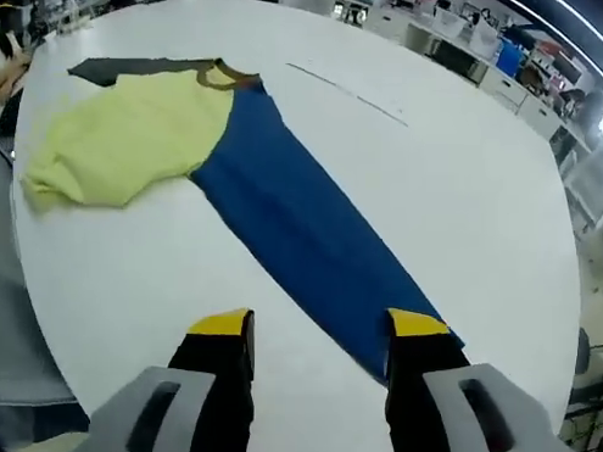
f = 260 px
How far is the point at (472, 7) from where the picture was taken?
3819 millimeters
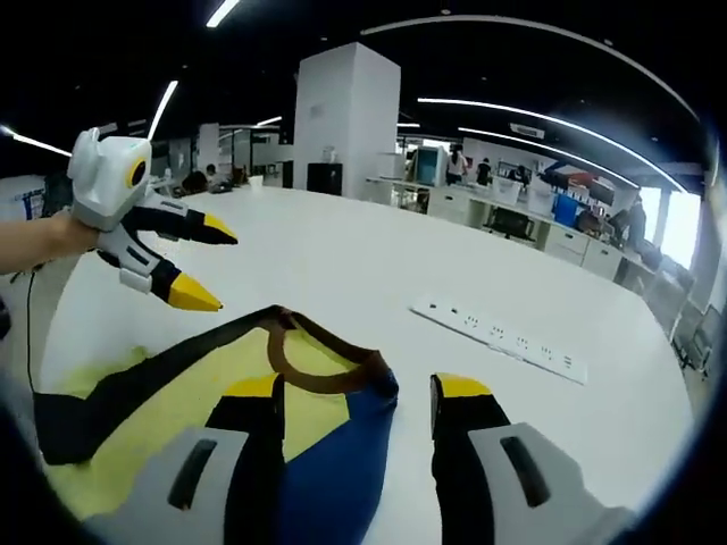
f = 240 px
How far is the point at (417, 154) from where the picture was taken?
2175 millimeters
